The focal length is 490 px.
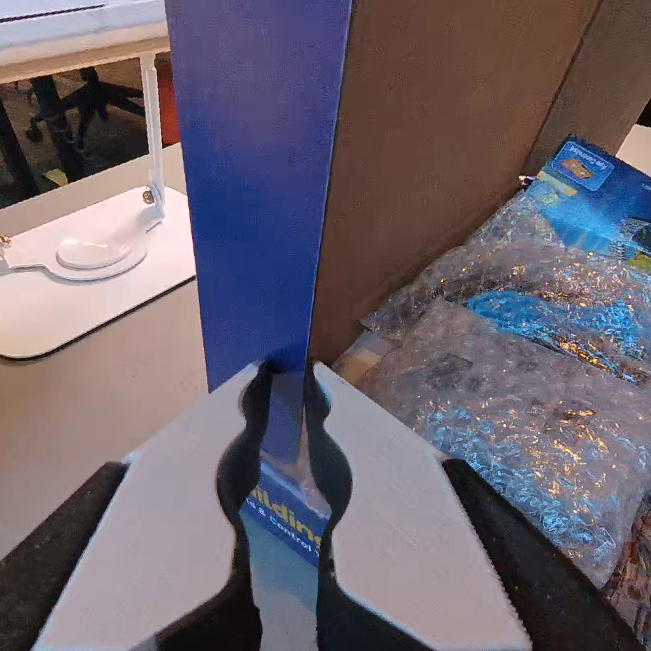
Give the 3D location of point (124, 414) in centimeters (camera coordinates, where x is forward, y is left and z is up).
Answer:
(29.1, 12.4, -5.7)

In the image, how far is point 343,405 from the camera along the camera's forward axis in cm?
11.4

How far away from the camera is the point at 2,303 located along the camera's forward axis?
0.373 metres

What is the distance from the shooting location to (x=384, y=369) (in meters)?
0.219

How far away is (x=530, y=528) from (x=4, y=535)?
25.7 centimetres

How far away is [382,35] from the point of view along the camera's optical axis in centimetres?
16.4

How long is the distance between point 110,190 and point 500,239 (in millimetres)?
404

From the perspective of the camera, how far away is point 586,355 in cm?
22.7

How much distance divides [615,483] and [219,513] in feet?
0.487

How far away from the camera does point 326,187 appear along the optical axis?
112mm

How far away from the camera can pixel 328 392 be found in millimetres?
118

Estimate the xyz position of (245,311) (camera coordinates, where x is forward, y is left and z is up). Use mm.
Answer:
(148, 24, 3)

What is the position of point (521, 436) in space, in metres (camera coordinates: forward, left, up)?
(0.179, -0.070, -0.042)

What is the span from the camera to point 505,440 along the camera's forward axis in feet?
0.581

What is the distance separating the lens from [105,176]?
55.2 centimetres

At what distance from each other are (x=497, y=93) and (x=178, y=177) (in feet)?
1.223

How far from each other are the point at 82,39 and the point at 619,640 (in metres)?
0.359
